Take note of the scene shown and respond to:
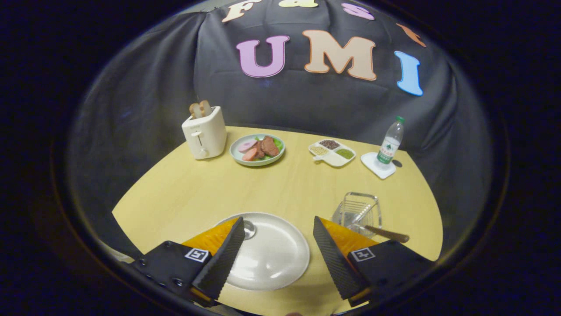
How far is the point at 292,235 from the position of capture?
26.5 cm

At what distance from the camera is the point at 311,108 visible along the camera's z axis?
638 mm

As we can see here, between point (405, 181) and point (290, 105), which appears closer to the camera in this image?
point (405, 181)

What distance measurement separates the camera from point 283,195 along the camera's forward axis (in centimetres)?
38.4

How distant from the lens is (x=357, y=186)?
0.400 m

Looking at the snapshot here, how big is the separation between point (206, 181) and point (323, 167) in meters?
0.393

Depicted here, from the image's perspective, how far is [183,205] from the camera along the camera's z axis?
1.085 feet

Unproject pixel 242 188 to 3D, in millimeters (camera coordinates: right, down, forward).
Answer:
(-119, 83, 401)

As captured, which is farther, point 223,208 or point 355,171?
point 355,171

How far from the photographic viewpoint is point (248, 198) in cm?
37.4

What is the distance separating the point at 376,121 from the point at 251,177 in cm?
63.8

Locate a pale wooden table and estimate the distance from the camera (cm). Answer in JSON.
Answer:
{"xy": [184, 193], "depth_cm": 36.7}

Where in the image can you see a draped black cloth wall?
[144,110]

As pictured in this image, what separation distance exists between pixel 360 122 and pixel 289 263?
70.1cm

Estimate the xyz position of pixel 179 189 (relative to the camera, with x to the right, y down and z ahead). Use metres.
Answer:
(-0.341, 0.097, 0.379)

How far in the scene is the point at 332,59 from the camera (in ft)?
1.431

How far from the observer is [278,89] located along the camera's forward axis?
2.013ft

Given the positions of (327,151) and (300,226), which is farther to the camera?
(327,151)

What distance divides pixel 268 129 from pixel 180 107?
0.664 m
